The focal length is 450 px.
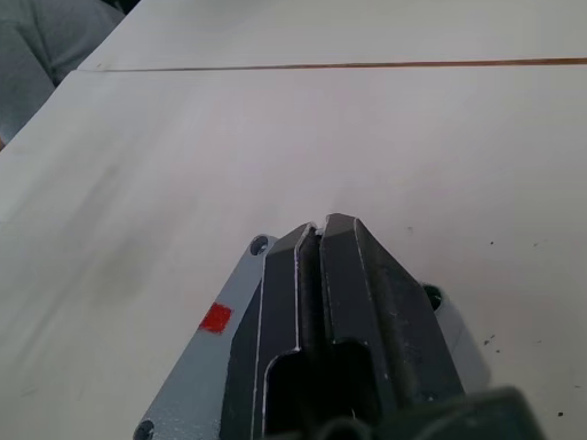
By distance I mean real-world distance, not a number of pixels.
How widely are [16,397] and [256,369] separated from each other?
0.251 meters

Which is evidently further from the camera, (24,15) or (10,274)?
(24,15)

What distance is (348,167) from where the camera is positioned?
20.9cm

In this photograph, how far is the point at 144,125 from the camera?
37.2 cm

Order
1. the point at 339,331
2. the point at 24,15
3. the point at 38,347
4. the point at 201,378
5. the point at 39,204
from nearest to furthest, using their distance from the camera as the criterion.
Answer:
the point at 339,331, the point at 201,378, the point at 38,347, the point at 39,204, the point at 24,15

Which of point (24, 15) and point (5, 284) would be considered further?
point (24, 15)

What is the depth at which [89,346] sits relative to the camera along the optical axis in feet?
0.803

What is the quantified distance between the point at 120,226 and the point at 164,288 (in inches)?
3.19

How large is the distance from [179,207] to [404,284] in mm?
221

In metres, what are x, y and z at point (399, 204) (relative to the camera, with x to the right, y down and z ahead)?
(0.044, -0.006, 0.186)

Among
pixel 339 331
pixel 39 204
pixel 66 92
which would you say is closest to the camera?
pixel 339 331

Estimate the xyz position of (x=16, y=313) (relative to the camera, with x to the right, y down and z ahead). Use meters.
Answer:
(-0.184, 0.062, 0.299)

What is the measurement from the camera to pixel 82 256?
0.301 m

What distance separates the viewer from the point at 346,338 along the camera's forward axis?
0.204 feet

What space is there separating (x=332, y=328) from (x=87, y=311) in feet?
0.781

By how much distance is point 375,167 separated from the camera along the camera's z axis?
0.204 meters

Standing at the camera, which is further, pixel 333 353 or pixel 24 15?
pixel 24 15

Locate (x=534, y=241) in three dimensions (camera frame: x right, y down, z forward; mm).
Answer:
(84, 7, 156)

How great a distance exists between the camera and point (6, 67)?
857 millimetres

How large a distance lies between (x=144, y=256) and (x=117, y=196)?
0.081 m

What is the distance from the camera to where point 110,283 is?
267 millimetres

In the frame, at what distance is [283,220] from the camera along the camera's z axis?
0.690 feet
